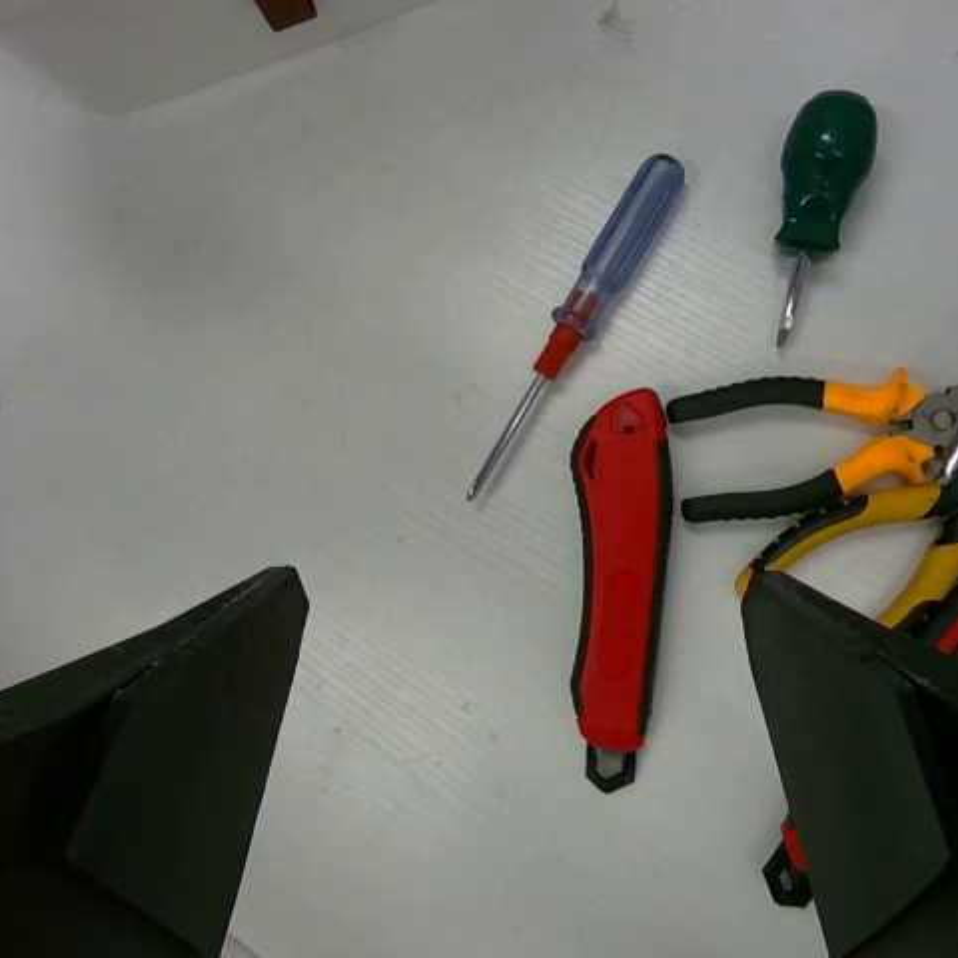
Does hugging the left side of the frame give more or less clearance from the green-handled screwdriver @ column 821, row 160 than hugging the right side? Answer: more
In the camera image, which way should you not move to go from the green-handled screwdriver @ column 821, row 160 toward the red-handled cutter, left or right? Answer: right
Taking image rows numbered from the top, is the row of the blue-handled screwdriver @ column 615, row 250 minus the row of the red-handled cutter negative or positive? Answer: negative
